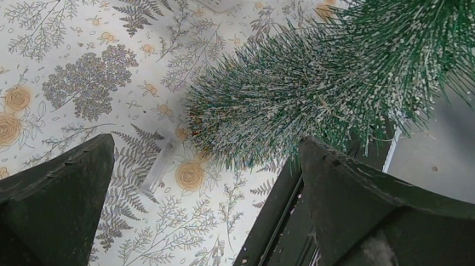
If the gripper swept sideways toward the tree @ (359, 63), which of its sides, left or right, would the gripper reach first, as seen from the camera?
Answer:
Left.
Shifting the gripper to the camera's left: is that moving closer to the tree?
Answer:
No.
